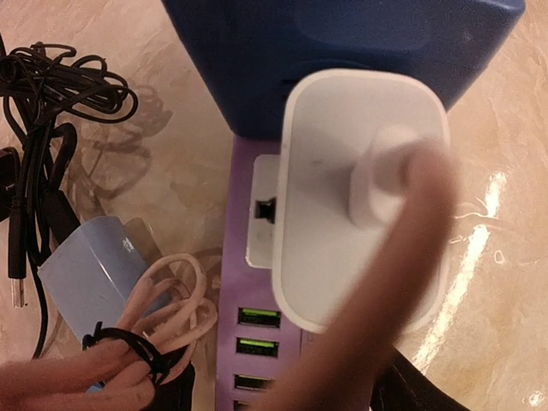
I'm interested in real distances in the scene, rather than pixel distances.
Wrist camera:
spatial distance point (519, 147) to point (244, 175) - 0.131 metres.
measured depth of point (402, 139) - 0.039 metres.
point (51, 190) camera depth - 0.104 metres.
camera depth of point (244, 175) - 0.091 metres.
distance between point (460, 385) and point (402, 139) - 0.125 metres.
